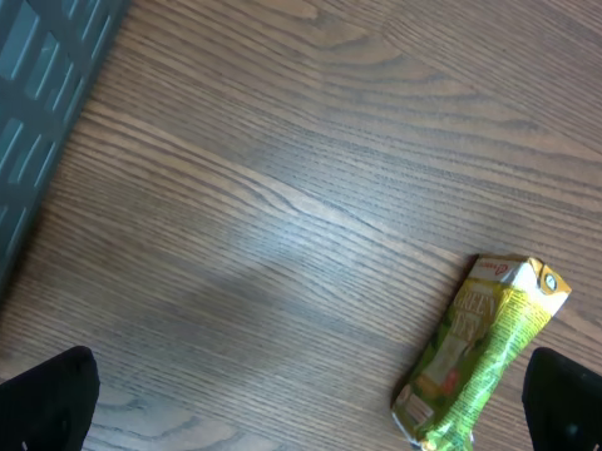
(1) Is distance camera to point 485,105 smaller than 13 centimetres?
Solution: no
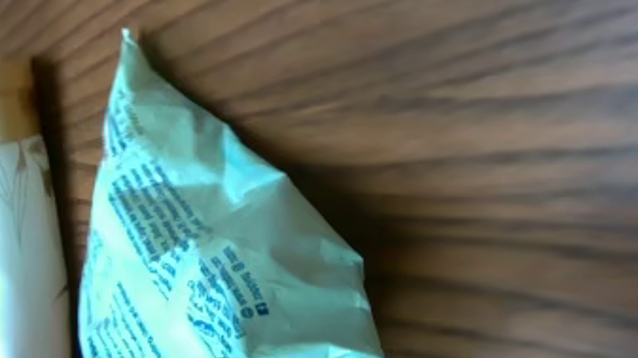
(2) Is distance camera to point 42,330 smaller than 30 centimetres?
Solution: yes
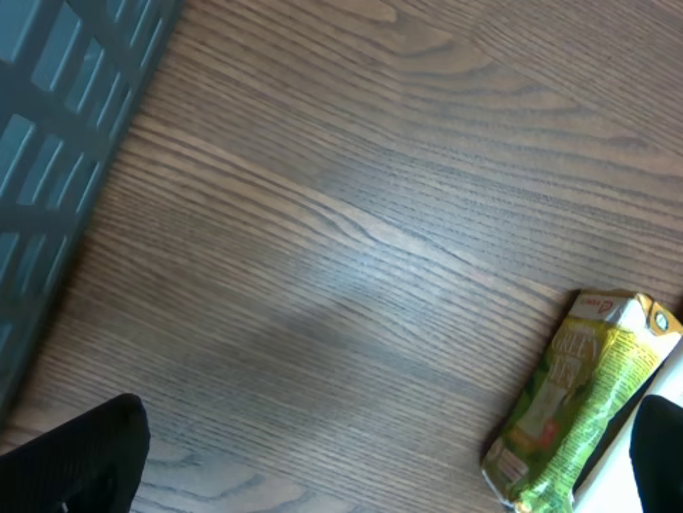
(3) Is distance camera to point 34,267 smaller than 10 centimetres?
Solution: no
